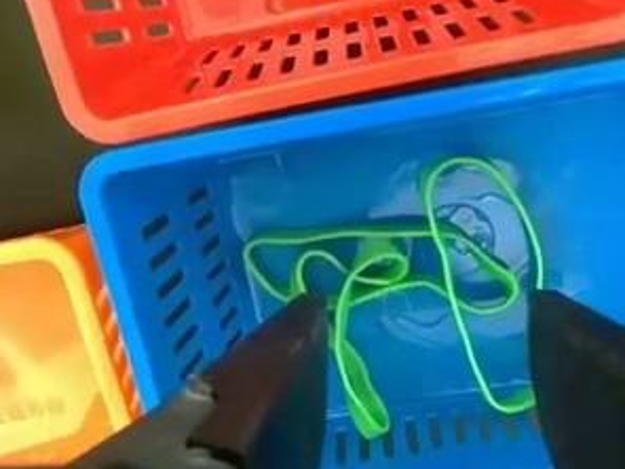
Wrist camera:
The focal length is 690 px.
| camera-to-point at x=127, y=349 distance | 15 centimeters |
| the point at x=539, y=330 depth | 10 centimeters |
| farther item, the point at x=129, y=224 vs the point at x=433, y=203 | The point at x=433, y=203 |
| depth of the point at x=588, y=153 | 18 centimeters |
